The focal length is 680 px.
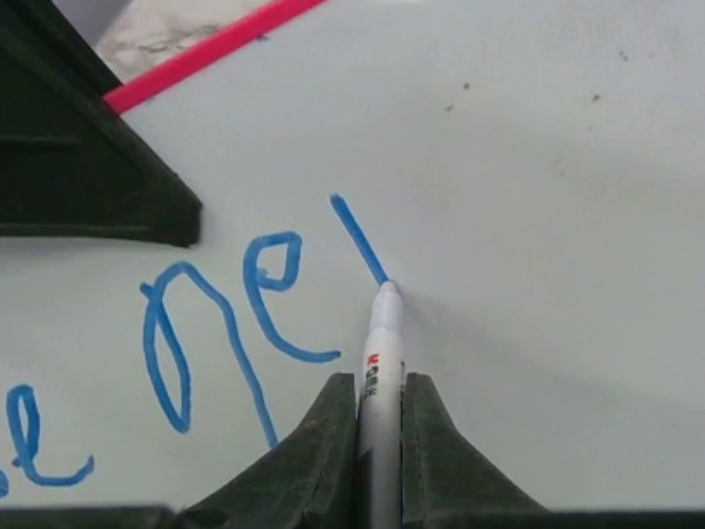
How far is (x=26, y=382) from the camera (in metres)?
0.205

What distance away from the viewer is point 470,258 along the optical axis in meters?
0.186

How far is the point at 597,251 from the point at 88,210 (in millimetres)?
137

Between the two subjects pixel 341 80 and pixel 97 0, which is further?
pixel 97 0

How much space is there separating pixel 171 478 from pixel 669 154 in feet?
0.575

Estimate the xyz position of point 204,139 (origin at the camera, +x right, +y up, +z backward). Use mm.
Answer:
(-37, 32, -180)

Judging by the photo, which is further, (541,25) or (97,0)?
(97,0)

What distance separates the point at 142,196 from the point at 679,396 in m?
0.166

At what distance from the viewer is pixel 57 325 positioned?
0.653 feet

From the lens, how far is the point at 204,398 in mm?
204

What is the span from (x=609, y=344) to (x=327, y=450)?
126 mm

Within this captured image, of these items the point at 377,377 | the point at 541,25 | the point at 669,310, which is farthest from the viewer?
the point at 669,310

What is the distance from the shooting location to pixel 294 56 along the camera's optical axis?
17.3 cm

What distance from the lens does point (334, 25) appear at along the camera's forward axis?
0.170m

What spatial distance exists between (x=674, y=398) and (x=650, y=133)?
82 mm

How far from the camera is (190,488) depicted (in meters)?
0.214

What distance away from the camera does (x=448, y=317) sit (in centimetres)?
19.0

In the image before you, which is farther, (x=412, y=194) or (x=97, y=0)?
(x=97, y=0)

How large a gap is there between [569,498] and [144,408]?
0.444 ft

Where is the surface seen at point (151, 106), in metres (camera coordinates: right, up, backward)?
(-0.050, 0.040, -0.178)

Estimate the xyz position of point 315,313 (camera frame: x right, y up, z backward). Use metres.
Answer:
(-0.010, -0.014, -0.193)

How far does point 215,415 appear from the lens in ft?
0.675

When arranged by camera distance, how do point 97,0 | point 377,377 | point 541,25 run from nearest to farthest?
1. point 377,377
2. point 541,25
3. point 97,0
